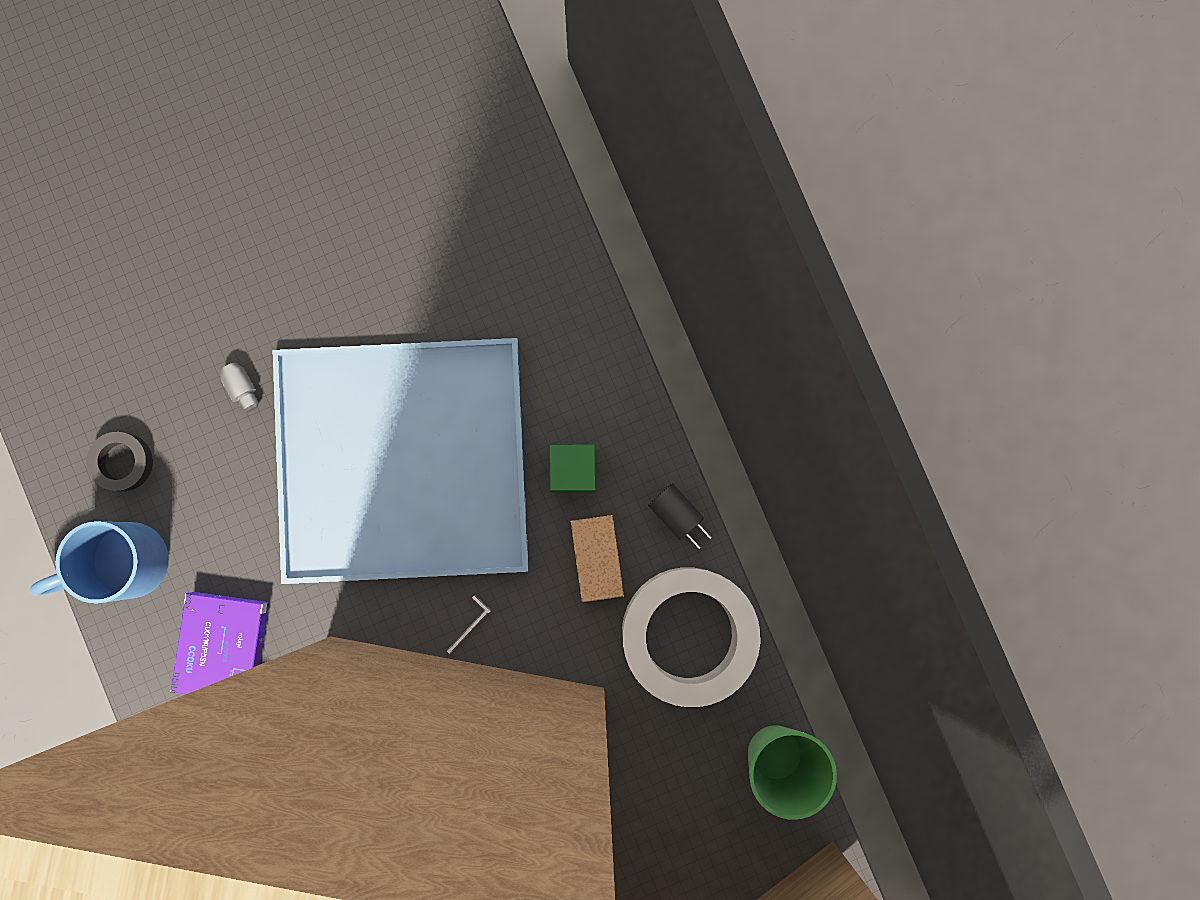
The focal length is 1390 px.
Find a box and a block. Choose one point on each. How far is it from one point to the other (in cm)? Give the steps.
Box: at (217, 639), depth ≈ 117.4 cm
Block: at (572, 468), depth ≈ 117.0 cm
Difference across the image ≈ 33.2 cm
Depth difference = 117.4 − 117.0 = 0.4 cm
Distance = √(difference across the image² + depth difference²) = √(33.2² + 0.4²) = 33.2 cm
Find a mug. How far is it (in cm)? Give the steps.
Pixel: (107, 562)
Edges: (56, 561), (167, 563)
Size in the image = √((167 − 56)² + (563 − 561)²) = 111 px
Actual size ≈ 9.0 cm
Depth = focal length × actual size ÷ size in the image = 1390 × 9.0 ÷ 111 = 112.7 cm
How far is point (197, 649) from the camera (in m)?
1.17
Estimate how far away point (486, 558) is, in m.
1.20
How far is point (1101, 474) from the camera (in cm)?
205.0
